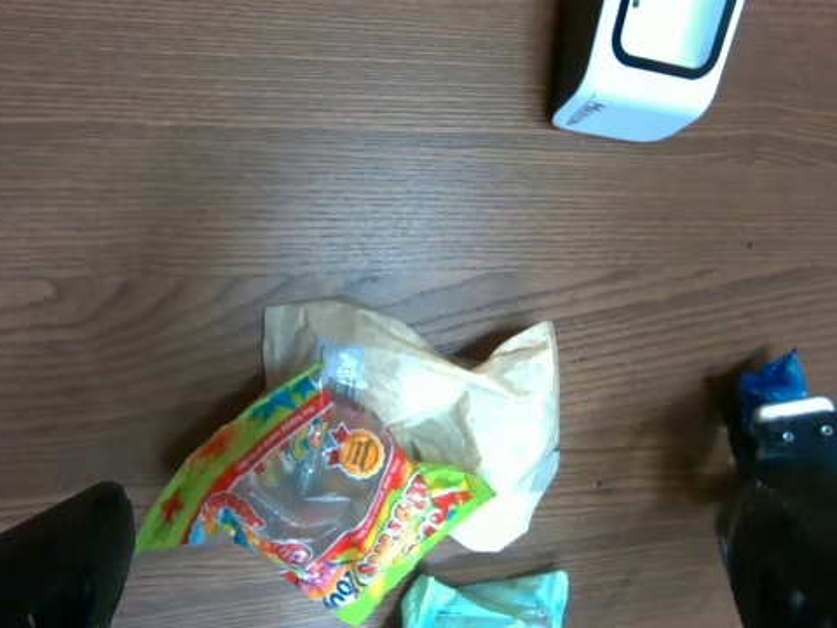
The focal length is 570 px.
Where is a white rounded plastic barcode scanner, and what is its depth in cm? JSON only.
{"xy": [642, 46], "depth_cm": 32.6}
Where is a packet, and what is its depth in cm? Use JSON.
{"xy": [302, 482], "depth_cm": 29.1}
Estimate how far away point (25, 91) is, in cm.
31.3
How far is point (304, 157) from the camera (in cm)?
35.0
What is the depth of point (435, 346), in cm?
37.6
